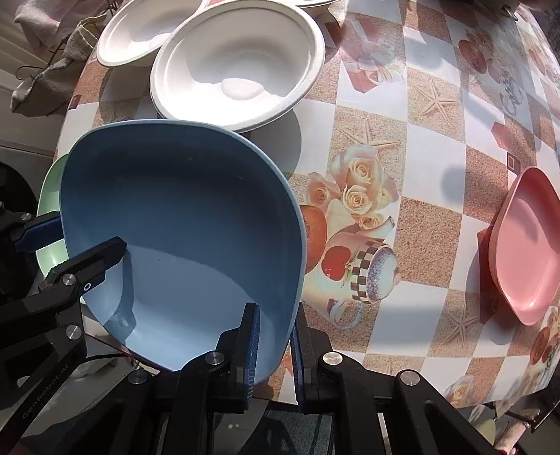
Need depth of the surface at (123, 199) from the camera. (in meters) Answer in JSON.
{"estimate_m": 0.137}

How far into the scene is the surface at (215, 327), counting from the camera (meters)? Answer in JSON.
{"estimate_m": 0.147}

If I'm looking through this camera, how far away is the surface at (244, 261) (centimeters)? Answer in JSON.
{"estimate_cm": 13.5}

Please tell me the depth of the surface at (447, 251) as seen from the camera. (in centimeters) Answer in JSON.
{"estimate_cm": 22.9}

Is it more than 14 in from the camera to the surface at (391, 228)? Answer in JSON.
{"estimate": false}

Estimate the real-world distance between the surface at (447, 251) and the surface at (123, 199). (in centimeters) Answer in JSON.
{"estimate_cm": 30.0}

